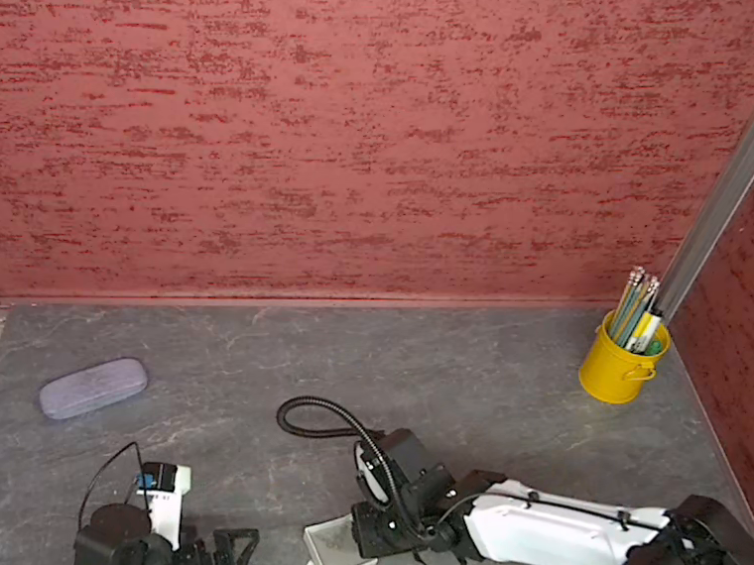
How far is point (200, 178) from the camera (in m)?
1.063
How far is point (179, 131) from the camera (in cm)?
100.6
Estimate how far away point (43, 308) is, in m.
1.230
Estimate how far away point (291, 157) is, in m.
1.032
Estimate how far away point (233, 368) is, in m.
1.145
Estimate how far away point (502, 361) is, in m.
1.164
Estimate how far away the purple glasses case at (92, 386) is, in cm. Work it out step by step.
Real size ≈ 17.1 cm
Opposite edges: (37, 404), (147, 368)
Apparent size = √((147 − 37)² + (404 − 368)²) = 116 px
Focal length ≈ 720 px
Distance = focal length × real size ÷ apparent size = 720 × 17.1 ÷ 116 = 106.1 cm
